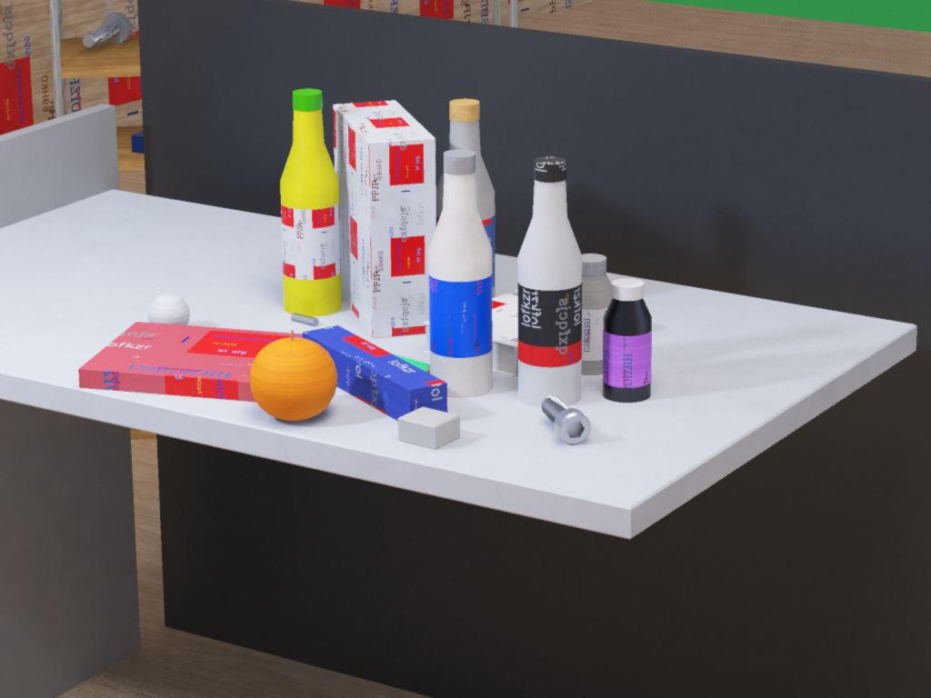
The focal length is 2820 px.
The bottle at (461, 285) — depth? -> about 2.64 m
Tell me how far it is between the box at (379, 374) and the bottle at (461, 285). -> about 0.11 m
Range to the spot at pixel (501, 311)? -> about 2.83 m
